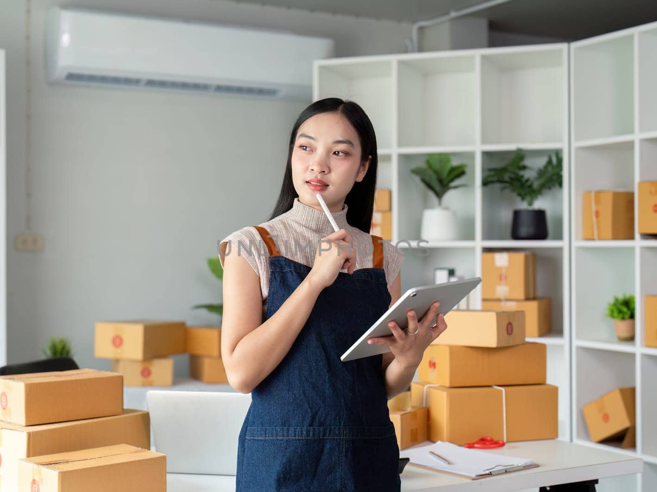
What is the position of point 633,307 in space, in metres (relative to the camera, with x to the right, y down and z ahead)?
(1.37, 0.28, 3.50)

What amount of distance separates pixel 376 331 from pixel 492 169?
8.68ft

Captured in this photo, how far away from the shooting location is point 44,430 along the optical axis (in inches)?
61.8

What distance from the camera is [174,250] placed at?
165 inches

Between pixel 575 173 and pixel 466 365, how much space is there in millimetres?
1684

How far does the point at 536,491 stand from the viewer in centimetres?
279

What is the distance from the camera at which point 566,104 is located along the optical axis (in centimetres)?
361

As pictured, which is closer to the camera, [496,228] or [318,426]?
[318,426]

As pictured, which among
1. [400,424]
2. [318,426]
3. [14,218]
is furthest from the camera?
[14,218]

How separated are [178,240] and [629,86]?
2.41m

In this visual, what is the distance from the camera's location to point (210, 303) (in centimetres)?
428

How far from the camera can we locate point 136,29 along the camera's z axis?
3816 millimetres

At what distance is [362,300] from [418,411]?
2.81 feet

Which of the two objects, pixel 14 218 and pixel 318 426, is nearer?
pixel 318 426

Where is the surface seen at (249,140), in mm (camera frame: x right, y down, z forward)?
(-450, -596, 4371)

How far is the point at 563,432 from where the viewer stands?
360cm

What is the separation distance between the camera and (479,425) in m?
2.19

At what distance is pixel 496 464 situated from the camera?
1901 mm

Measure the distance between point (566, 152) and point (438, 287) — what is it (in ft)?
8.30

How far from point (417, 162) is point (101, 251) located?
170cm

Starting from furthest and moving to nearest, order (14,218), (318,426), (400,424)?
1. (14,218)
2. (400,424)
3. (318,426)

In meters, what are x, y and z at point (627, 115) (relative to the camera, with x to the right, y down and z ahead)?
(1.41, -0.62, 3.65)

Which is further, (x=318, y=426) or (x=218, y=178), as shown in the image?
(x=218, y=178)
